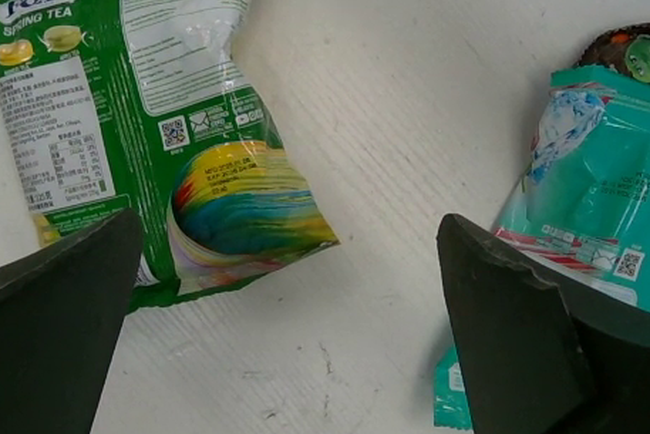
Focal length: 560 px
Operator: How far away is the green packet at pixel (x=130, y=107) from the hand's fingertips?
Robot: 10.8 cm
